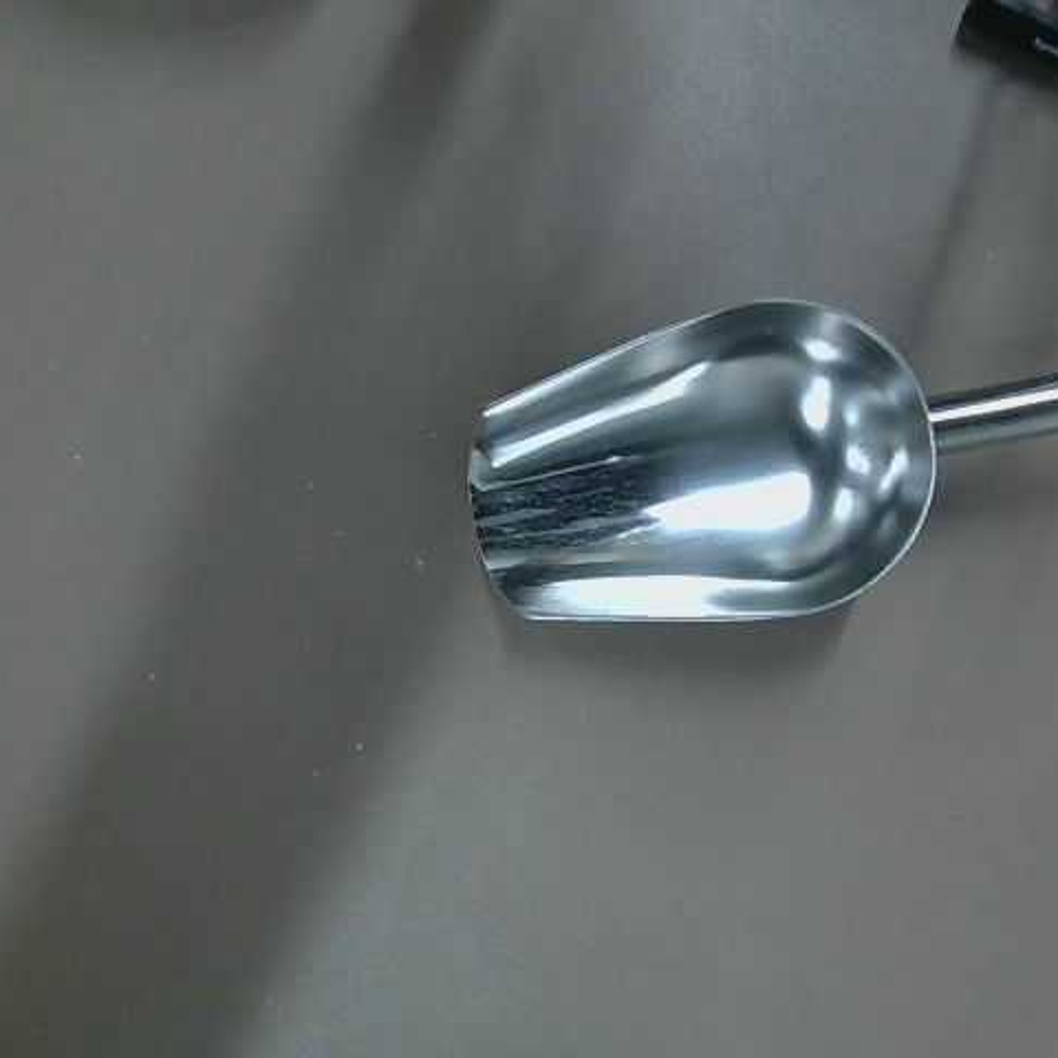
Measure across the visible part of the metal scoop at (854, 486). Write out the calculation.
Physical span ~ 8.4 cm
Endpoints: (851, 319), (856, 597)
Apparent span = sqrt((856 - 851)**2 + (597 - 319)**2) = 278 px
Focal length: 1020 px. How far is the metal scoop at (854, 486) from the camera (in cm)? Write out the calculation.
Distance = focal length * physical span / apparent span = 1020 * 8.4 / 278 = 30.8 cm
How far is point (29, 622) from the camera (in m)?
0.327
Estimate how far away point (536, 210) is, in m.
0.346
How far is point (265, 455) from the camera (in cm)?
33.5
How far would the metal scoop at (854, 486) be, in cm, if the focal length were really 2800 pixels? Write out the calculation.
Distance = focal length * physical span / apparent span = 2800 * 8.4 / 278 = 84.6 cm
